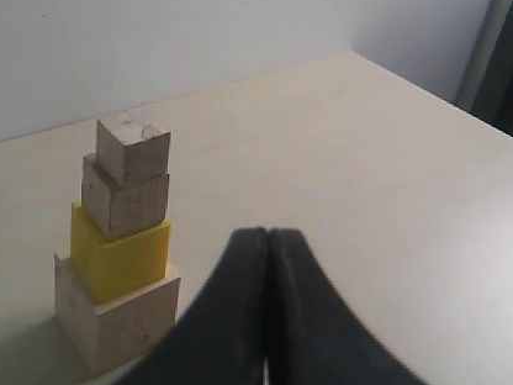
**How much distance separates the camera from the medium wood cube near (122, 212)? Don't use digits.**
Forty-six centimetres.

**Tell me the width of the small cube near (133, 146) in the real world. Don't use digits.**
Five centimetres.

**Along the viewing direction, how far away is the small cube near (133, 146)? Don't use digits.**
Forty-three centimetres.

